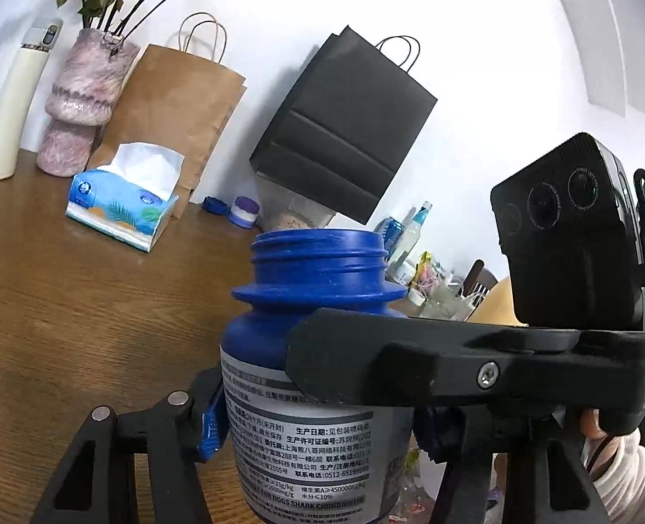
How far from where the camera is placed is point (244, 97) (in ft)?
1.56

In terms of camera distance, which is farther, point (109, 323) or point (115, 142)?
point (115, 142)

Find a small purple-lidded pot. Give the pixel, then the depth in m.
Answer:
(244, 208), 0.562 m

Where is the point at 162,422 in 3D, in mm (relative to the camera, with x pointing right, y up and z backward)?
(-44, -44, -60)

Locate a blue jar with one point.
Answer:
[314,303]

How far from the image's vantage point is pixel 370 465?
0.06 meters

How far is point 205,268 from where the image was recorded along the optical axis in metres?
0.36

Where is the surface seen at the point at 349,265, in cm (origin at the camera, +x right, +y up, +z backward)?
(0.7, -0.1, -7.5)

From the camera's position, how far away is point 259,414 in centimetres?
6.6

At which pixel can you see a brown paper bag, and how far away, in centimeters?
(180,110), 37.5 centimeters

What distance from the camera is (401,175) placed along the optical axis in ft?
2.46

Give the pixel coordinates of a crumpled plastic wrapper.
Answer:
(409,493)

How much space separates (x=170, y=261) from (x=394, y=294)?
32.4 centimetres

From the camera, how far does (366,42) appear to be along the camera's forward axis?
0.40m

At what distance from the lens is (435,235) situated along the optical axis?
94.6cm

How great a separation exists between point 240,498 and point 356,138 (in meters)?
0.54

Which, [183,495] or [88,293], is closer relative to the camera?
[183,495]

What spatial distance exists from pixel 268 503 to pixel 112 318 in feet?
0.70

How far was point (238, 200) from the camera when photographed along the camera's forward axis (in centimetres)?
56.4

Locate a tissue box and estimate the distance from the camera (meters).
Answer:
[125, 202], 0.269 meters

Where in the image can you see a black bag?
(343, 151)

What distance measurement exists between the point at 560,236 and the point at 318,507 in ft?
0.48

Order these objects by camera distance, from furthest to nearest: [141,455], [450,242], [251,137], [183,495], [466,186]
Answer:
[450,242] > [466,186] > [251,137] > [141,455] > [183,495]
